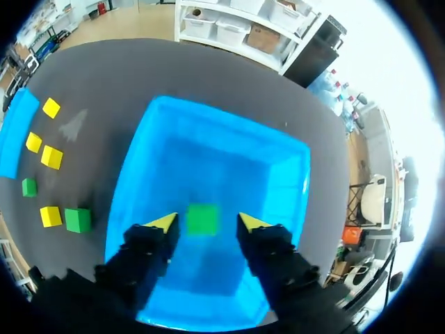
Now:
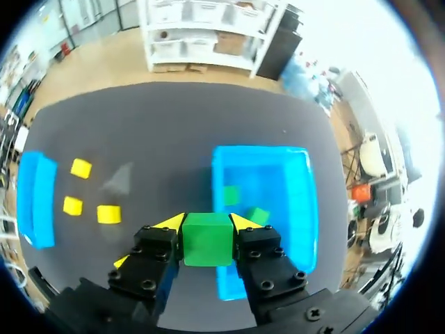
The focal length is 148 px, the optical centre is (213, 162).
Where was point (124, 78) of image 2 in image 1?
hidden
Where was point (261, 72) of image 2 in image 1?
[287, 74]
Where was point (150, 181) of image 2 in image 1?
[96, 132]
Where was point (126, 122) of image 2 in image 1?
[107, 70]
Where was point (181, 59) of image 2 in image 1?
[208, 41]
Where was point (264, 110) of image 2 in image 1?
[267, 90]
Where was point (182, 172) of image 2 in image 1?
[130, 129]
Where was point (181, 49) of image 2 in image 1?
[211, 31]
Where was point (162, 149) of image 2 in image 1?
[122, 100]
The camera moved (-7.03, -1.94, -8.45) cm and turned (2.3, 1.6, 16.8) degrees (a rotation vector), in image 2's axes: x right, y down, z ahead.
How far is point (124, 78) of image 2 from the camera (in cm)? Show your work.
Same point in image 1: hidden, so can't triangulate
Depth by eye ≈ 122.0 cm
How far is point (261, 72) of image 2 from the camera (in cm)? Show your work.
Same point in image 1: (287, 74)
Lens distortion: too large to triangulate
Depth by eye ≈ 130.2 cm
